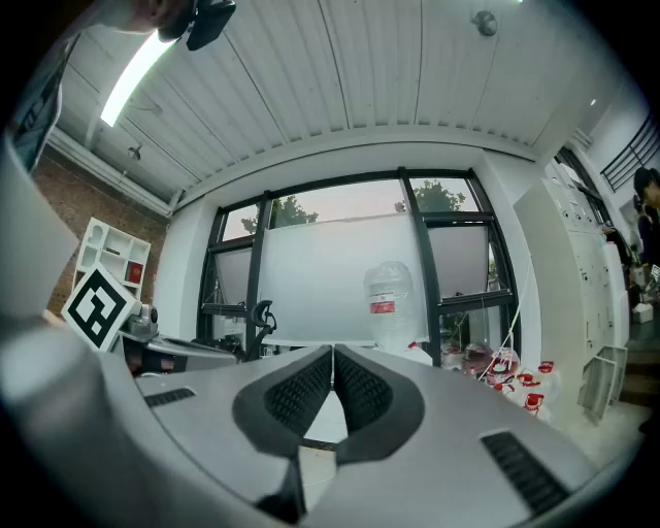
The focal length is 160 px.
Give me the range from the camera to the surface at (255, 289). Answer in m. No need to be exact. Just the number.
1.4
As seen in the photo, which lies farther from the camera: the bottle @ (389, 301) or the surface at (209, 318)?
surface at (209, 318)
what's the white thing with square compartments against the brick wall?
a shelf unit
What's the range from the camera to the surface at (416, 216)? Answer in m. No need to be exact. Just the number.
1.2
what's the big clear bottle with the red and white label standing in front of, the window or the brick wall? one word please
window
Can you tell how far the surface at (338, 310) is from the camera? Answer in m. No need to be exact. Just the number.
1.3
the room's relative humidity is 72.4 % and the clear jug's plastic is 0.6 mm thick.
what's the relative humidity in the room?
the relative humidity in the room is 72.4 %.
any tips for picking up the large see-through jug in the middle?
grip it gently but firmly around the body or neck, since thin plastic can dent and slip.
